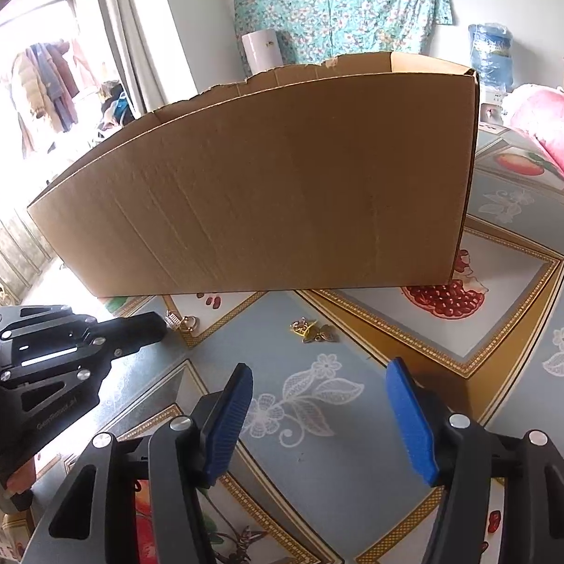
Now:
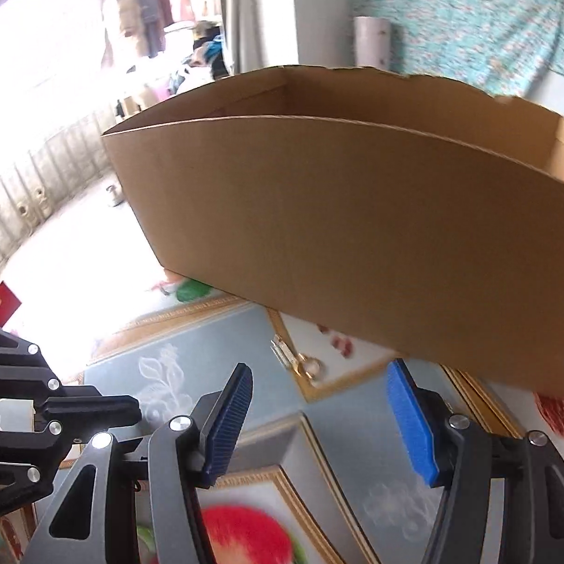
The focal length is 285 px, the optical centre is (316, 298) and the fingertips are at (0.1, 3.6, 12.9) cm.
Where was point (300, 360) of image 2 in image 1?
[183, 321]
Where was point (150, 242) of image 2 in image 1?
[83, 281]
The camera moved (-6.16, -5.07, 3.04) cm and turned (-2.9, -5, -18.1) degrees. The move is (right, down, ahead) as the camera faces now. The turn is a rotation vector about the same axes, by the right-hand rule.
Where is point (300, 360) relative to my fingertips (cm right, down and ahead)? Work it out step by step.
Same point in image 1: (183, 321)
Lens distortion: small
Corrected for the turn = (183, 321) rotated by (2.9, 5, 18.1) degrees = (213, 269)
Shift in y = 269 - 360 = -91 px
Pixels from centre = 269 - 298 = -29 px
Depth = (focal length * move down - pixels from centre * move ahead) / shift = (285 * (-5.07) - (-29) * 3.04) / (-91) = (-1444.95 - (-88.16)) / (-91) = -1356.79 / (-91) = 14.9 cm
Right of the camera = (x - centre x) * depth / focal length = (300 - 316) * 14.9 / 285 = -0.8 cm
Down from the camera = (y - centre y) * depth / focal length = (360 - 298) * 14.9 / 285 = 3.2 cm
From the fingertips = (right, down, depth) - fingertips = (-0.8, 3.2, 14.9) - (0.1, 3.6, 12.9) = (-0.9, -0.4, 2.0) cm
Between the fingers? no
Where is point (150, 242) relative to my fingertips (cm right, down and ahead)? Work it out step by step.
Same point in image 1: (83, 281)
Lens distortion: too large to triangulate
Estimated depth: about 17.1 cm
Right of the camera: about -11.5 cm
Down from the camera: about -3.9 cm
From the fingertips = (right, down, depth) - fingertips = (-11.5, -3.9, 17.1) - (0.1, 3.6, 12.9) = (-11.6, -7.5, 4.2) cm
Between the fingers? no
